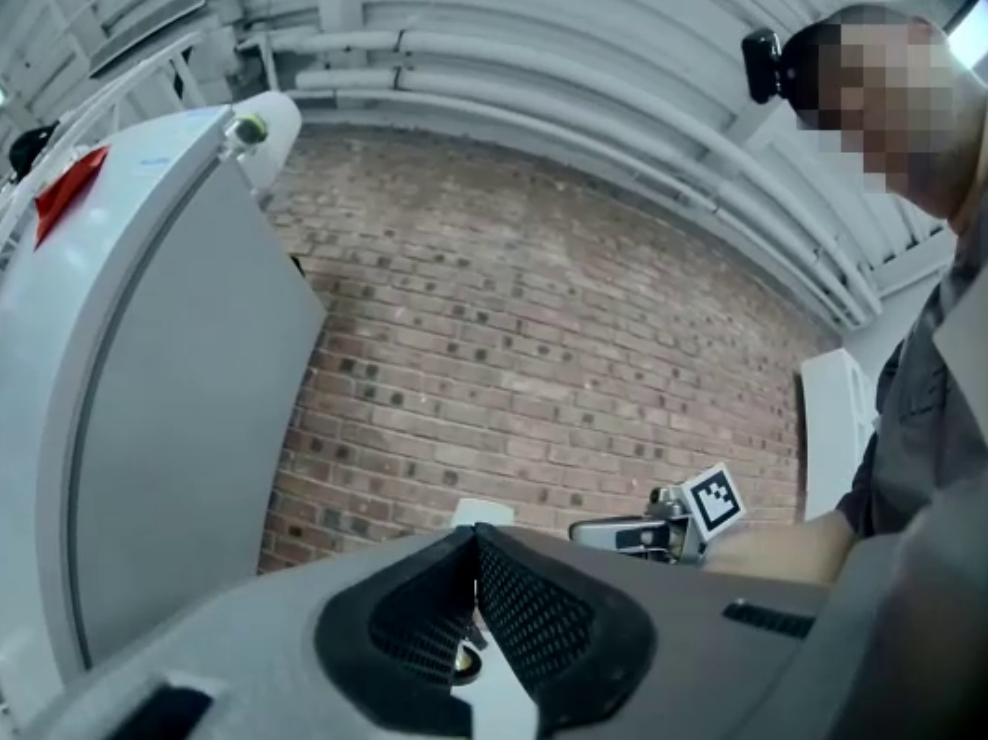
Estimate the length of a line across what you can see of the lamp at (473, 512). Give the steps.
Actual size: about 12.0 cm
Edges: (452, 513), (512, 511)
Apparent size = sqrt((512 - 452)^2 + (513 - 511)^2) = 60 px
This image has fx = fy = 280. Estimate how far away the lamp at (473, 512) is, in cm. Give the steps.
Distance from the camera = focal length * actual size / apparent size = 280 * 12.0 / 60 = 56.0 cm
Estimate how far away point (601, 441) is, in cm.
78.5
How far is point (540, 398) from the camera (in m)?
0.80
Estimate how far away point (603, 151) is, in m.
0.91
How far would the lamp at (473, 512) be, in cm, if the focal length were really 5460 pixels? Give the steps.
Distance from the camera = focal length * actual size / apparent size = 5460 * 12.0 / 60 = 1092.0 cm
